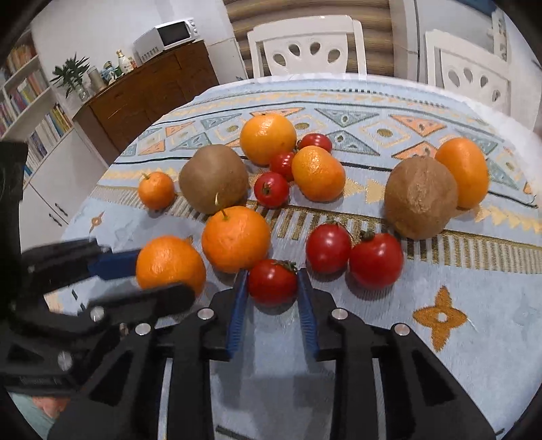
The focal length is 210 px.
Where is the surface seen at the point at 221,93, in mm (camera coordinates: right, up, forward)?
(-118, 308, 417)

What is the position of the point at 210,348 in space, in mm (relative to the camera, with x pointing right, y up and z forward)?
(-22, -45, 64)

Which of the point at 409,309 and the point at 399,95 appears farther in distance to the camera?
the point at 399,95

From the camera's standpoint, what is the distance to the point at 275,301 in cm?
11.2

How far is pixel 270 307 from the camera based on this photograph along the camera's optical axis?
0.12 m

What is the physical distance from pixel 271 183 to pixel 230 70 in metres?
2.02

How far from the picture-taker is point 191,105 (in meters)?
0.40

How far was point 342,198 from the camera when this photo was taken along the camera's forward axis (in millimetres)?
161

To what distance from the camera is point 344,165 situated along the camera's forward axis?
0.600ft

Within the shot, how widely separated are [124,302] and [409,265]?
0.536 feet

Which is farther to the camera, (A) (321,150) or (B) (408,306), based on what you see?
(A) (321,150)

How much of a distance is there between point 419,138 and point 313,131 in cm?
12.8

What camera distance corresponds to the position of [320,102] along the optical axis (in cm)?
26.0

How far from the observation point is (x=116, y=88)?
2.498 ft

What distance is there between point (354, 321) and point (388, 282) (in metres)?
0.04

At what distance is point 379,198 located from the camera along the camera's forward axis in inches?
6.02

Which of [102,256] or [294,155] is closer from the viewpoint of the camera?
[102,256]

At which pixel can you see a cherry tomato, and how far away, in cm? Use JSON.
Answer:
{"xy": [273, 280], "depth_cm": 11.0}
